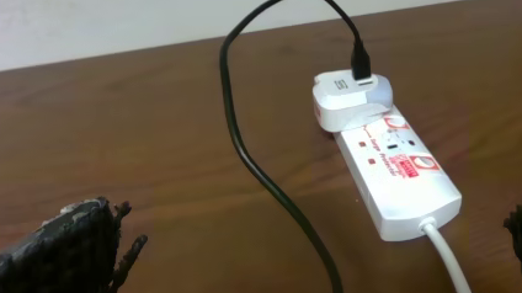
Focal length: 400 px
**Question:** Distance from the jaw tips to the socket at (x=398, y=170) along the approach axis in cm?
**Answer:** about 18.3 cm

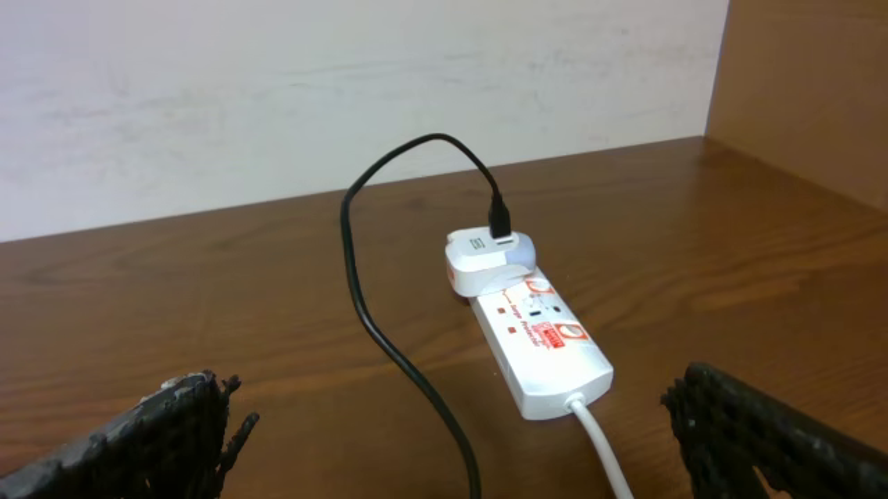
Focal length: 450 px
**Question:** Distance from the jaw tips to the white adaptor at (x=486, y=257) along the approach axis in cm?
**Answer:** about 24.3 cm

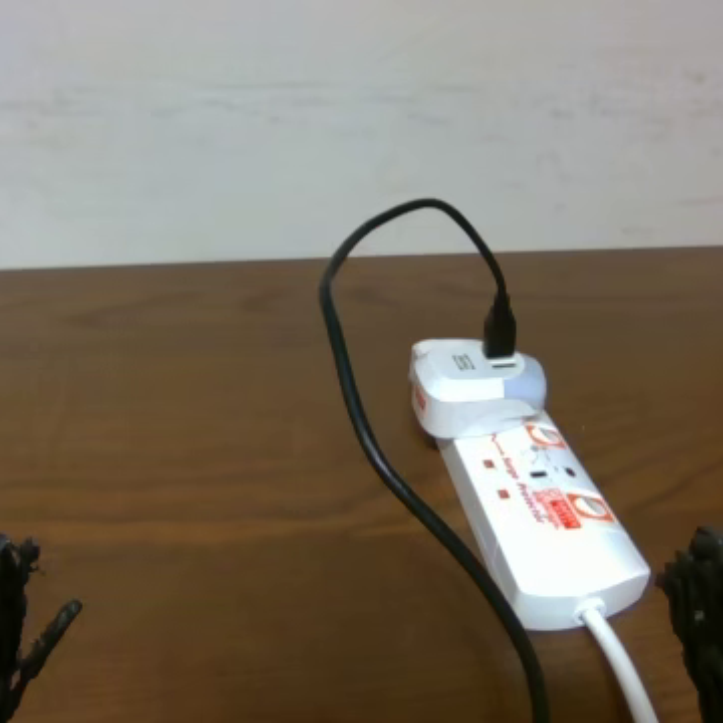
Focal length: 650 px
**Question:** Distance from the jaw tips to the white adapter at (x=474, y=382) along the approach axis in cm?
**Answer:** about 23.7 cm

